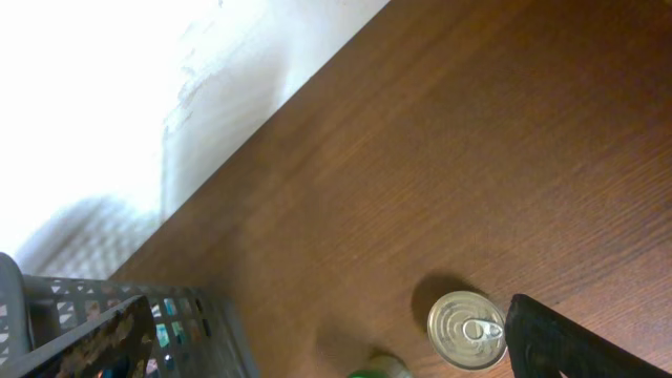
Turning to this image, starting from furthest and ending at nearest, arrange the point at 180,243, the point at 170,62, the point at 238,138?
1. the point at 180,243
2. the point at 238,138
3. the point at 170,62

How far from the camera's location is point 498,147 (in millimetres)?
379

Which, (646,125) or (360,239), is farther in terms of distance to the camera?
(360,239)

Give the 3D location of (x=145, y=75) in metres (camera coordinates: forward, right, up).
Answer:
(0.380, -0.211, 0.127)

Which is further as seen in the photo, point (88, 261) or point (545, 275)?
point (88, 261)

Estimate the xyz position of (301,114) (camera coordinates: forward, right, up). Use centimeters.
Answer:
(51.6, -4.7, 11.0)

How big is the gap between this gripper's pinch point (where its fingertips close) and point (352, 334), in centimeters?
35.9

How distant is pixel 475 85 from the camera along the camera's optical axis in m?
0.402

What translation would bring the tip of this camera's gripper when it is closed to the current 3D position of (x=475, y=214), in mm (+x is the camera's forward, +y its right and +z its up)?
(284, 159, 5)

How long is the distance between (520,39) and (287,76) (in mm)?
301

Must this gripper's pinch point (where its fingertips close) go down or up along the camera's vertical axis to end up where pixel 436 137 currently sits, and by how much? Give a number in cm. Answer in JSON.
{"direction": "up", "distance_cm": 9.6}

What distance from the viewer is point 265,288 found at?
493 millimetres

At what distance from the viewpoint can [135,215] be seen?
56.5cm

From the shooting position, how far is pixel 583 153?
340 millimetres

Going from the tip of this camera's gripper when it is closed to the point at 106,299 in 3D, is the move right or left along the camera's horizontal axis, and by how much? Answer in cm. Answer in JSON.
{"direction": "left", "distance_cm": 23.6}

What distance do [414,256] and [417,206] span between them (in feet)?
0.197

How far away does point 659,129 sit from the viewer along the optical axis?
31.5 centimetres

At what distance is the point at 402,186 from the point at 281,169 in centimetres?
18.9

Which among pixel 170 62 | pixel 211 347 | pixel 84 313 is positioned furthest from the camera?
pixel 211 347

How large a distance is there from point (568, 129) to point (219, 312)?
49.7 cm

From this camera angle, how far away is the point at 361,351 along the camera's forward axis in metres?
0.412

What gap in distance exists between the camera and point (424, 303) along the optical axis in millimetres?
388

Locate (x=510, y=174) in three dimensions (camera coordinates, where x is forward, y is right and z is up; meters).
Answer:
(0.368, 0.193, 0.014)

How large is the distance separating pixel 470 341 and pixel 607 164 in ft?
0.719

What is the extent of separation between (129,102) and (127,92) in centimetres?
1.4

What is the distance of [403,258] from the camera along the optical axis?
1.336 ft

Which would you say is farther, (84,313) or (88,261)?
(88,261)
